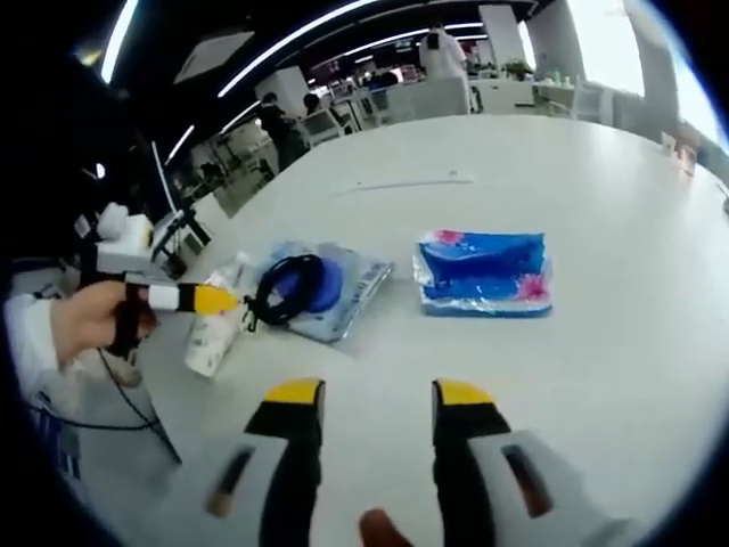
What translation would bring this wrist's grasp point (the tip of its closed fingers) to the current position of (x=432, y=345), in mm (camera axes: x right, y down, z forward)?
(39, 5, 73)

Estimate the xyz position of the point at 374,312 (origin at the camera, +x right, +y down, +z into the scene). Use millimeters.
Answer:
(0, 37, 247)

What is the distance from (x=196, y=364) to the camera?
0.747 ft

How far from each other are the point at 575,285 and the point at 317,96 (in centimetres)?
291.4

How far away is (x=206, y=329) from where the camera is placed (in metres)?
0.243

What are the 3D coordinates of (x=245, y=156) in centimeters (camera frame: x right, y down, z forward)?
(-280.0, -260.8, 415.1)

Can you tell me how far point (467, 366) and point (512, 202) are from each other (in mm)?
249

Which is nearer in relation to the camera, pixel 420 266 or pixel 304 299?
pixel 420 266

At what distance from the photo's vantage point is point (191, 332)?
0.239 m

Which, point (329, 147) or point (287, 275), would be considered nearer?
point (287, 275)

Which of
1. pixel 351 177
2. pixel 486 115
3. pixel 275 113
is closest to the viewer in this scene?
pixel 351 177

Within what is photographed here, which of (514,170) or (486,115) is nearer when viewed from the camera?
(514,170)

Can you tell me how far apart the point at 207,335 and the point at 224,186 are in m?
5.599

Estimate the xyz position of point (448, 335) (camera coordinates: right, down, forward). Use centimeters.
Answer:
(6.6, 5.2, 20.2)

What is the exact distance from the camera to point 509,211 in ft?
0.931

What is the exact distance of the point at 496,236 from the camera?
0.827ft

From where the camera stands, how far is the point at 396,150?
579mm

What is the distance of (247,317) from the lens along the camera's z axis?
12.11 inches

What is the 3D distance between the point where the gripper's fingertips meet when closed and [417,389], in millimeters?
67

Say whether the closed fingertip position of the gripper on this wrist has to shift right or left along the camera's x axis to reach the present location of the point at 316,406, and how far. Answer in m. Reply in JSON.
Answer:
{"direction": "left", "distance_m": 0.034}

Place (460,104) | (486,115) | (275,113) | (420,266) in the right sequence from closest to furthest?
(420,266)
(486,115)
(460,104)
(275,113)

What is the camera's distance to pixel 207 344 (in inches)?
9.48

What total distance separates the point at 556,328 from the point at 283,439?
0.217 meters

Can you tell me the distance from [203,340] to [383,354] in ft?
0.741

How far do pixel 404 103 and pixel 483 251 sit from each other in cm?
121.0

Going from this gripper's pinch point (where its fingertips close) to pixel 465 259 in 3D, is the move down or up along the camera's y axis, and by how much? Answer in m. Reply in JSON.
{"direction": "up", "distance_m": 0.072}

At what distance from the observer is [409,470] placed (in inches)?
5.24
